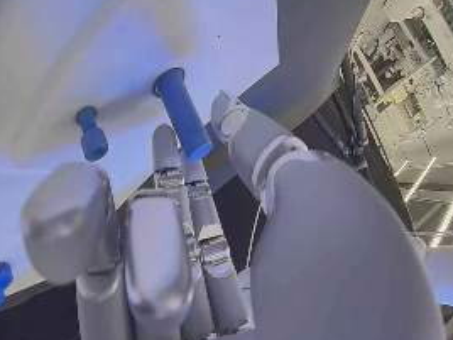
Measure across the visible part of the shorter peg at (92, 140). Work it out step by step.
Real span ≈ 2.3 cm
Edges: (83, 107), (98, 159)
Span in the image = √((98 − 83)² + (159 − 107)²) = 54 px
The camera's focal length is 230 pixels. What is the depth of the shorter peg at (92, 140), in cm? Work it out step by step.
Distance = focal length × real span / span in the image = 230 × 2.3 / 54 = 9.8 cm
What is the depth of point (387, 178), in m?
1.356
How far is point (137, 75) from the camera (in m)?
0.106
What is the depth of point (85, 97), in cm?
8.8
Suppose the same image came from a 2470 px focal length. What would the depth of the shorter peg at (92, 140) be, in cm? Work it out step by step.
Distance = focal length × real span / span in the image = 2470 × 2.3 / 54 = 105.2 cm
